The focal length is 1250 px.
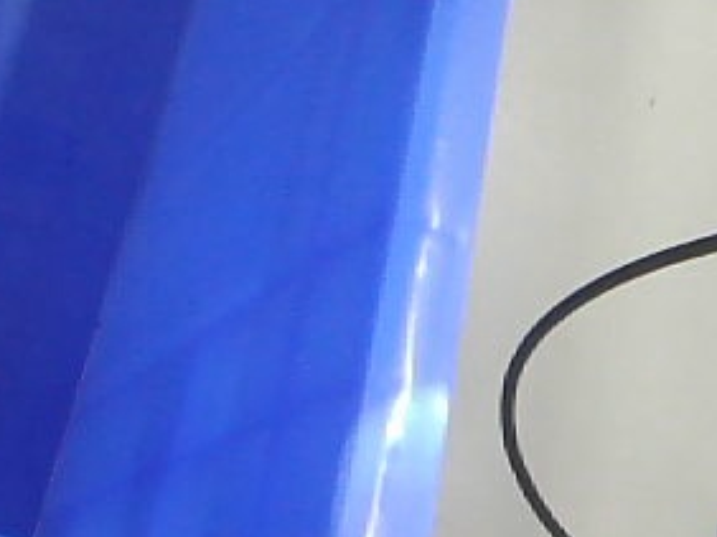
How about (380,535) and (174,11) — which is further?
(174,11)

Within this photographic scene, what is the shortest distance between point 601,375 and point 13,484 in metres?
1.051

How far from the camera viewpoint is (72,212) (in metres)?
0.344

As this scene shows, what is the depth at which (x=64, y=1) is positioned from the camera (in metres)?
0.366

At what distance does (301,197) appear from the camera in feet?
0.798

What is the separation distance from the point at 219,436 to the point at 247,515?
1.15 inches

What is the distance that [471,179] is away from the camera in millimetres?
213

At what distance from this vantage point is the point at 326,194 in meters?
0.232

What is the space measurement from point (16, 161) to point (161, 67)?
0.185ft

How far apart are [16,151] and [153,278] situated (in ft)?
0.208

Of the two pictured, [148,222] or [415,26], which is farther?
[148,222]

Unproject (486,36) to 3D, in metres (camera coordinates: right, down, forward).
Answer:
(0.023, -0.041, 0.228)

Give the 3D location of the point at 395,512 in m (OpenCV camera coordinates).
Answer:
(0.005, 0.036, 0.183)

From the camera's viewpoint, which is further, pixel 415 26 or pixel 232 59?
pixel 232 59

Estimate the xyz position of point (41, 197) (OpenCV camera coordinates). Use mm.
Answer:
(-87, -20, 341)

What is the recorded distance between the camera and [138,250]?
0.339m

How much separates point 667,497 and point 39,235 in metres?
1.056

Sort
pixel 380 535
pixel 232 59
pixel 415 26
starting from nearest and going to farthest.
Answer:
pixel 380 535, pixel 415 26, pixel 232 59

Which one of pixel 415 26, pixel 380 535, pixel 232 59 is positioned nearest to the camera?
pixel 380 535

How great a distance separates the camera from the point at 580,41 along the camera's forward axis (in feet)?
4.878

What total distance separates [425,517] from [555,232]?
1207mm

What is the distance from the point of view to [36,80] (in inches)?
13.91

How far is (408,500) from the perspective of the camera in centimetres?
18.5
